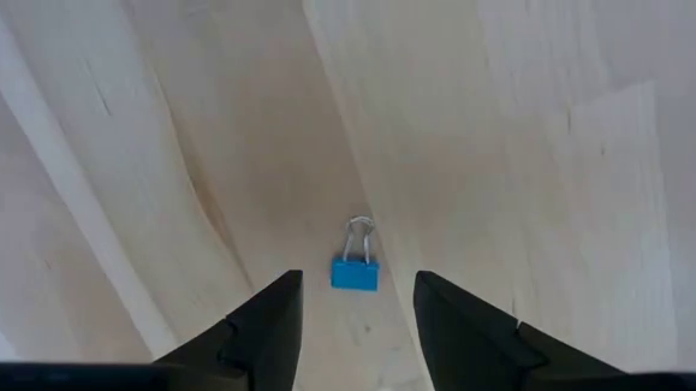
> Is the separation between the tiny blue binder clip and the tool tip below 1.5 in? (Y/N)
Y
